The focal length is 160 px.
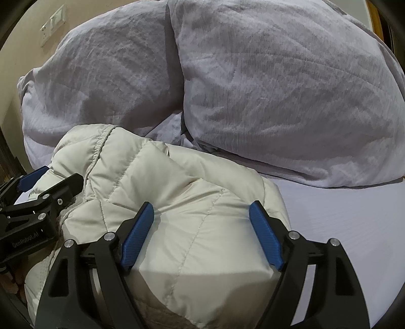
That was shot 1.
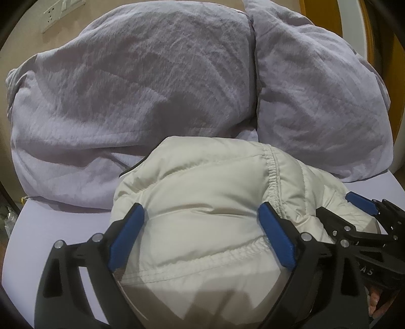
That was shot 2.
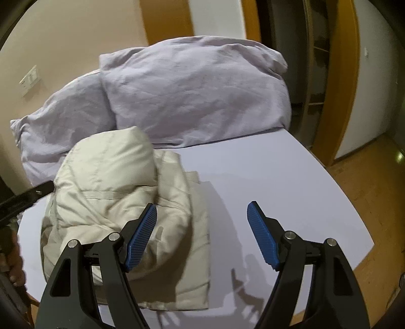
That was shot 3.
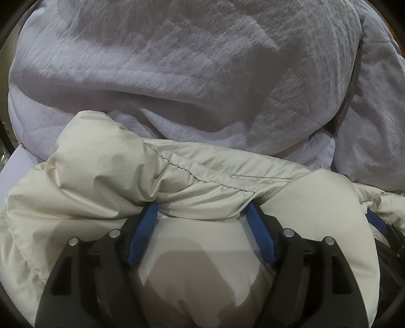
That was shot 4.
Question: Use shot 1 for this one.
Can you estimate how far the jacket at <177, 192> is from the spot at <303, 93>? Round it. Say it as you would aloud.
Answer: Sixteen centimetres.

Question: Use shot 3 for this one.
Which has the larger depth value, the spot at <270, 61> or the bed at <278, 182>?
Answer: The spot at <270, 61>.

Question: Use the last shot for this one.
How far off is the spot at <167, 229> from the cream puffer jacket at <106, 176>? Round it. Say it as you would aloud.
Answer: Five centimetres.

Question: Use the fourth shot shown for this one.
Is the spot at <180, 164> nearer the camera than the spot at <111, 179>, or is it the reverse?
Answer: The spot at <111, 179>.

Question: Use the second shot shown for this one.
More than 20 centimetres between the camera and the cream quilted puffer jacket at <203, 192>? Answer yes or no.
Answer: No.

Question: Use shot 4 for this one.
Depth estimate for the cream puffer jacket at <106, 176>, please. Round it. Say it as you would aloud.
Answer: Eight centimetres.

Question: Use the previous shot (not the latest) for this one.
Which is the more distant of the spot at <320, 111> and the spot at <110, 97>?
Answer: The spot at <320, 111>.

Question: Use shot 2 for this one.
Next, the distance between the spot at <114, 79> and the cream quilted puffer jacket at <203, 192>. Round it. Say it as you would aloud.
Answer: Seventeen centimetres.

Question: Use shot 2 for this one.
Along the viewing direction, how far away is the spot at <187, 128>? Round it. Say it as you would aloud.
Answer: Twenty centimetres.

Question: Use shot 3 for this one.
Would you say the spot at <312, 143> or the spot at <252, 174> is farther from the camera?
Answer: The spot at <312, 143>.

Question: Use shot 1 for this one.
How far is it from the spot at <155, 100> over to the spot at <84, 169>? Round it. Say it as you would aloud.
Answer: Fifteen centimetres.

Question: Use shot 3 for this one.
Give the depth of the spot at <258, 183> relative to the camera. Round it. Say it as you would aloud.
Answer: Thirty-two centimetres.

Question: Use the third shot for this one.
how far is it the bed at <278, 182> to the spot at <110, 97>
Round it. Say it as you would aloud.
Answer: Fifty-two centimetres.

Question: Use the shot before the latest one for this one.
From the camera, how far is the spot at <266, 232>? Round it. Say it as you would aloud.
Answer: Eight centimetres.

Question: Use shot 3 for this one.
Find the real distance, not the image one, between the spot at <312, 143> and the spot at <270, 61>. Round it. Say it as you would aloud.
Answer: One hundred seventeen centimetres.

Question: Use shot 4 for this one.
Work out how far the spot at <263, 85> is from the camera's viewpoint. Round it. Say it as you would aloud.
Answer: Eleven centimetres.

